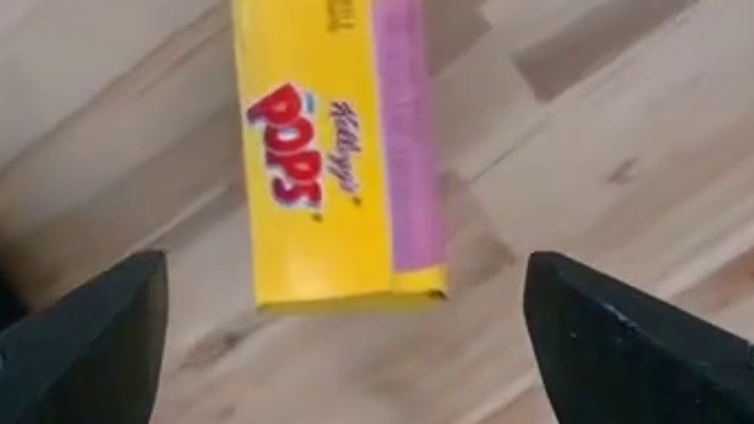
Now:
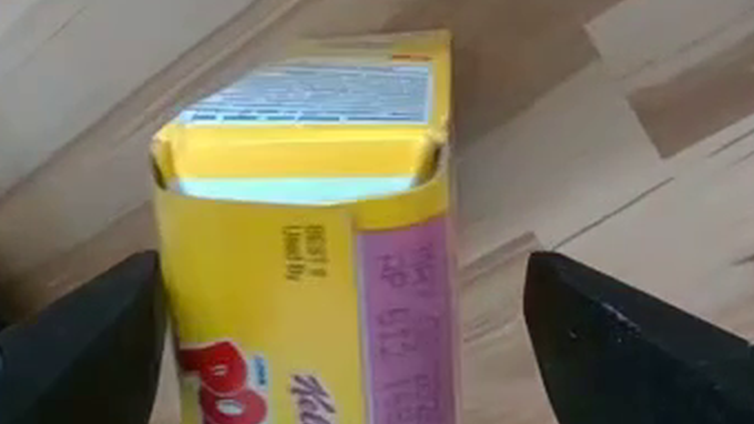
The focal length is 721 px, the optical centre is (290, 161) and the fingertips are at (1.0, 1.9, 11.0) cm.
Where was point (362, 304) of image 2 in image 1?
[376, 47]
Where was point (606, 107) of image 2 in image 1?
[499, 67]
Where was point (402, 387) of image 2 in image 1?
[401, 108]
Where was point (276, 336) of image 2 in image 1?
[320, 78]
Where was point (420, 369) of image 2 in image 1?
[411, 97]
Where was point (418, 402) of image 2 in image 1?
[416, 127]
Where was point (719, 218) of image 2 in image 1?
[587, 148]
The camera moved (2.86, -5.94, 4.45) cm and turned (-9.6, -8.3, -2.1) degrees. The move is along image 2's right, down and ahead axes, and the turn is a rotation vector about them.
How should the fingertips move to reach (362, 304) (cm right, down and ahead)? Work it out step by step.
In image 1: (376, 47)
Lens distortion: small
Without the rotation = (376, 47) rotated by (9.6, 8.3, 2.1) degrees = (498, -82)
Shift in y = -82 - 304 = -386 px
Pixels from centre = -82 - 161 = -243 px
Depth = (focal length × move down - pixels from centre × move ahead) / shift = (721 × (-5.94) - (-243) × 4.45) / (-386) = (-4282.74 - (-1081.35)) / (-386) = -3201.39 / (-386) = 8.3 cm
Right of the camera = (x - centre x) × depth / focal length = (362 - 290) × 8.3 / 721 = 0.8 cm
Down from the camera = (y - centre y) × depth / focal length = (304 - 161) × 8.3 / 721 = 1.6 cm
From the fingertips = (right, down, depth) - fingertips = (0.8, 1.6, 8.3) - (1.0, 1.9, 11.0) = (-0.2, -0.3, -2.7) cm
If I closed now, would that point be between the fingertips? maybe
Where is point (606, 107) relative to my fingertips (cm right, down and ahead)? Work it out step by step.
In image 1: (499, 67)
Lens distortion: small
Without the rotation = (499, 67) rotated by (9.6, 8.3, 2.1) degrees = (635, -59)
Shift in y = -59 - 107 = -166 px
Pixels from centre = -59 - 161 = -220 px
Depth = (focal length × move down - pixels from centre × move ahead) / shift = (721 × (-5.94) - (-220) × 4.45) / (-166) = (-4282.74 - (-979)) / (-166) = -3303.74 / (-166) = 19.9 cm
Right of the camera = (x - centre x) × depth / focal length = (606 - 290) × 19.9 / 721 = 8.7 cm
Down from the camera = (y - centre y) × depth / focal length = (107 - 161) × 19.9 / 721 = -1.5 cm
From the fingertips = (right, down, depth) - fingertips = (8.7, -1.5, 19.9) - (1.0, 1.9, 11.0) = (7.7, -3.4, 8.9) cm
If I closed now, would that point be between the fingertips? no
